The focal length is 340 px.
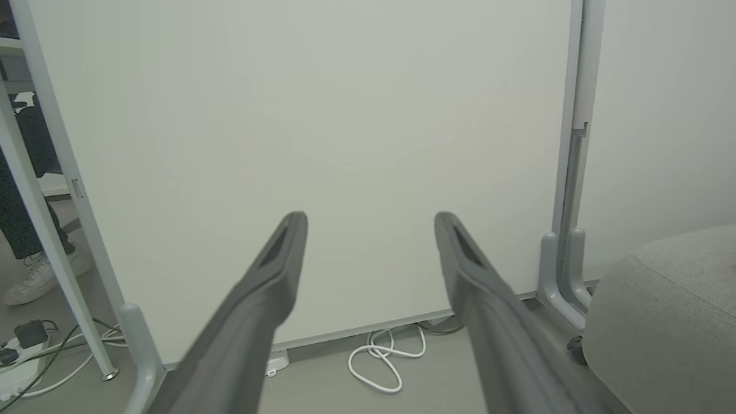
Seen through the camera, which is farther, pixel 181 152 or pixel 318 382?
pixel 318 382

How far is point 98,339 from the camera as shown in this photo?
81.7cm

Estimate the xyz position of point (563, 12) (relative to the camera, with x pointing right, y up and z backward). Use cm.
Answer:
(38.8, 38.5, -62.1)

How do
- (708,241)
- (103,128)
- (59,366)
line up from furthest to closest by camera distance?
(59,366) → (103,128) → (708,241)

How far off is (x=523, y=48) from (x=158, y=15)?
0.66 metres

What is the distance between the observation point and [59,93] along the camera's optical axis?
0.55 meters

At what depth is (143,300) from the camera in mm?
693

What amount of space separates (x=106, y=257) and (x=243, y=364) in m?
0.76

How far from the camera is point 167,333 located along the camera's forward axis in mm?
727

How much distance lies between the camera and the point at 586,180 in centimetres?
75.7

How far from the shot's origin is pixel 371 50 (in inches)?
23.43

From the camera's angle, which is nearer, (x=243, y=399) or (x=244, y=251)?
(x=243, y=399)

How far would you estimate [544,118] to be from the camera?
0.69 meters

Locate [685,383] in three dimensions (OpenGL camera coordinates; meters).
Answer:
(0.402, -0.225, -0.391)

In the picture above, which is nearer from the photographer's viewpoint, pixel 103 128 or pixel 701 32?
pixel 103 128

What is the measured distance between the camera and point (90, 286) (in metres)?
1.28

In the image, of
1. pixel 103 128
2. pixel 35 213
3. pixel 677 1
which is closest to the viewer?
pixel 103 128

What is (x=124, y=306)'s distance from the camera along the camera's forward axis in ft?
2.26

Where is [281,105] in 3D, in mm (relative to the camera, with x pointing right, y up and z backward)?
(-155, 185, -606)

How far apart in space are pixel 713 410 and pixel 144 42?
946 mm

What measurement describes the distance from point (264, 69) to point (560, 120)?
2.017 ft

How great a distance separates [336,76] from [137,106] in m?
0.35

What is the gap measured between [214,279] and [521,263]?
0.71 meters
